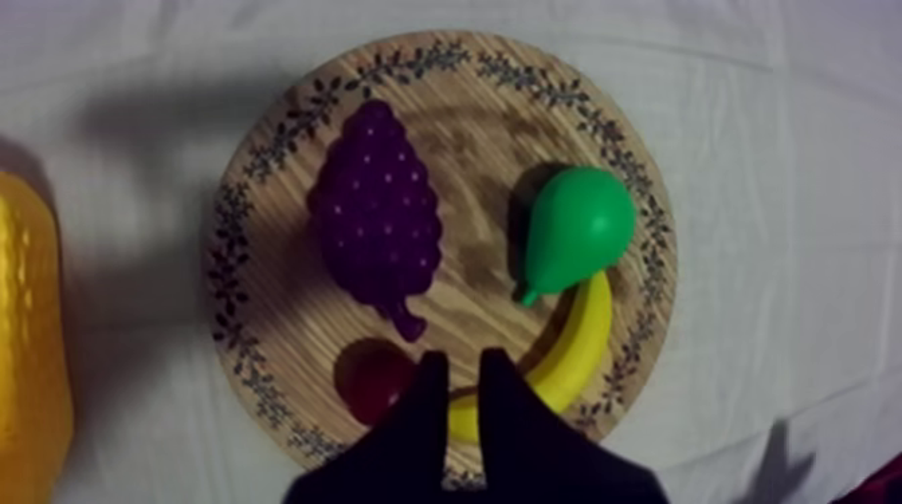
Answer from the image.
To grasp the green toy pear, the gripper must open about 2.4in.
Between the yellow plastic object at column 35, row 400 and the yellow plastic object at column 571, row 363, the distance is 12.6in.
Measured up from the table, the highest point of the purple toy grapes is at 2.0in.
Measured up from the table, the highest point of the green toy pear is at 2.5in.
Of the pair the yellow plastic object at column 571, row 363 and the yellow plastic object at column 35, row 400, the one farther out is the yellow plastic object at column 571, row 363.
